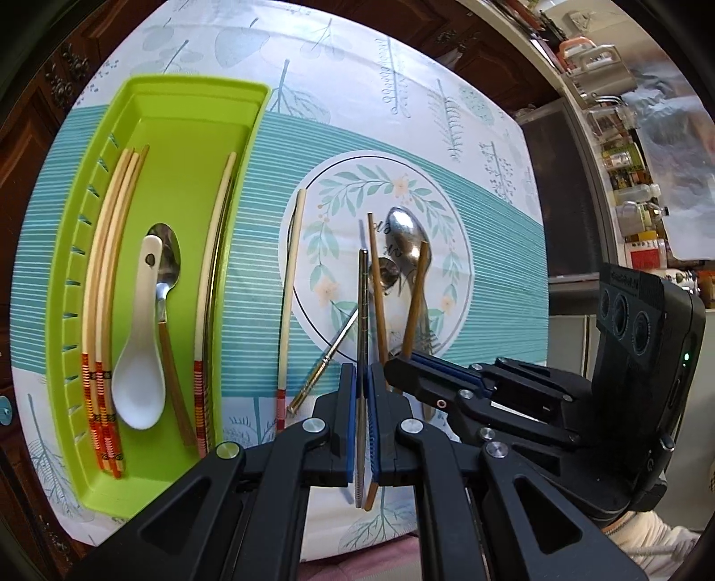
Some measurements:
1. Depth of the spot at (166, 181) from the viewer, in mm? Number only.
147
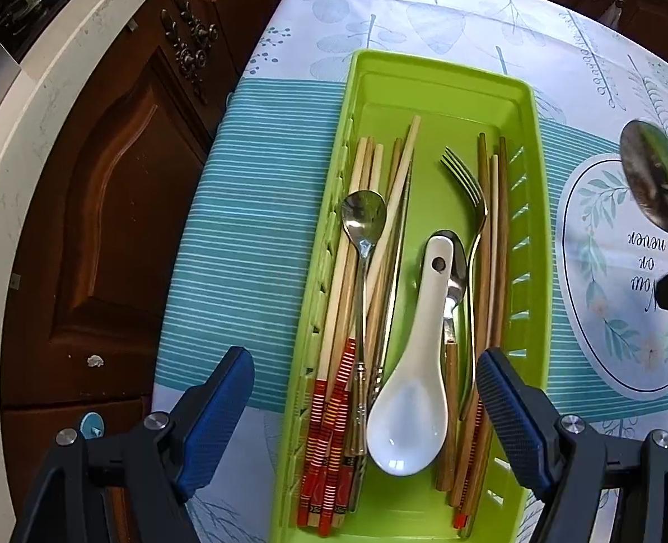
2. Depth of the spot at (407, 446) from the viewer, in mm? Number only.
154
